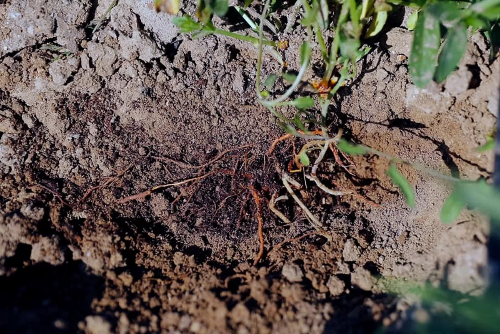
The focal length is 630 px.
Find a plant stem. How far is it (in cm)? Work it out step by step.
Location: (244, 37)
Edges: (213, 30), (275, 44)
Span in pixels = √((275 − 213)² + (44 − 30)²) = 64 px
Physical span ≈ 3.0 cm
Depth = focal length × physical span ÷ span in pixels = 630 × 3.0 ÷ 64 = 29.5 cm
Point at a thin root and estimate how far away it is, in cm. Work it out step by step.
Location: (172, 185)
Edges: (118, 201), (231, 170)
Span in pixels = √((231 − 118)² + (201 − 170)²) = 117 px
Physical span ≈ 5.7 cm
Depth = focal length × physical span ÷ span in pixels = 630 × 5.7 ÷ 117 = 30.7 cm
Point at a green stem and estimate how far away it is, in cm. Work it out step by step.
Location: (336, 43)
Edges: (326, 81), (347, 1)
Span in pixels = √((347 − 326)² + (81 − 1)²) = 83 px
Physical span ≈ 3.7 cm
Depth = focal length × physical span ÷ span in pixels = 630 × 3.7 ÷ 83 = 28.1 cm
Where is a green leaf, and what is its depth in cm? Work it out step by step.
Location: (424, 49)
Edges: (419, 87), (428, 13)
Span in pixels = √((428 − 419)² + (87 − 13)²) = 75 px
Physical span ≈ 3.2 cm
Depth = focal length × physical span ÷ span in pixels = 630 × 3.2 ÷ 75 = 26.9 cm
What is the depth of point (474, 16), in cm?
26.2
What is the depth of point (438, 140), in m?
0.311
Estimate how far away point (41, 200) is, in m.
0.300
